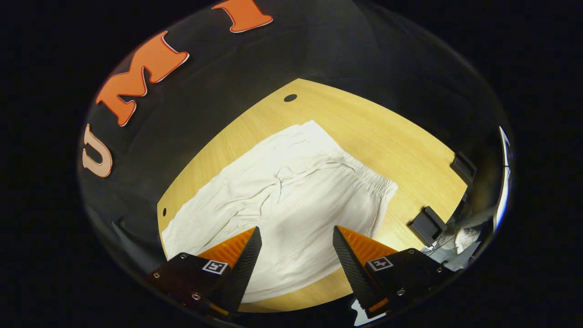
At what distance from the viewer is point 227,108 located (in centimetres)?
46.1

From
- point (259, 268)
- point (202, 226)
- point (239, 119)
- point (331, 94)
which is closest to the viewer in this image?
point (259, 268)

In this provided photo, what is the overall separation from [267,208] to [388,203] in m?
0.240

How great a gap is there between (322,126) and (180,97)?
453 millimetres

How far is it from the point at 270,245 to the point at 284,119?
0.382 m

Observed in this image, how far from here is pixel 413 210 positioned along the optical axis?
0.619ft

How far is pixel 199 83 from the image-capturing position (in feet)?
1.018

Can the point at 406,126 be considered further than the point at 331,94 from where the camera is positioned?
No

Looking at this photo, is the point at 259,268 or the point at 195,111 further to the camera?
the point at 195,111

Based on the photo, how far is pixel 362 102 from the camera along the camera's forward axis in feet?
1.150

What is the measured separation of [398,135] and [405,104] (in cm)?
38.0

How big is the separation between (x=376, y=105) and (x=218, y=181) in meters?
0.515

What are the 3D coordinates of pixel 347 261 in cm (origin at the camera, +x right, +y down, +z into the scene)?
(4.3, 8.3, 8.6)

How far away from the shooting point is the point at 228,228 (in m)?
0.299

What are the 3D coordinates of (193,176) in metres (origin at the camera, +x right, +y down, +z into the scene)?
(-0.372, 0.036, 0.459)

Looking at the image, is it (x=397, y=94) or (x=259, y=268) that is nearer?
(x=259, y=268)

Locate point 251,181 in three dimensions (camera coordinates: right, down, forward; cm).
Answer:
(-9.9, 3.9, 33.8)

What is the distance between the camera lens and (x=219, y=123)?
0.490m

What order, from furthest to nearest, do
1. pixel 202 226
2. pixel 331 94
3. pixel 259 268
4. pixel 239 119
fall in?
pixel 239 119 → pixel 331 94 → pixel 202 226 → pixel 259 268

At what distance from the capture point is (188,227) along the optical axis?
1.152ft

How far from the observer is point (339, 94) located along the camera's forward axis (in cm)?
40.0

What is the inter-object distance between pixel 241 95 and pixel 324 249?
0.578 m

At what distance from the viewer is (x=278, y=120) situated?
0.427 meters
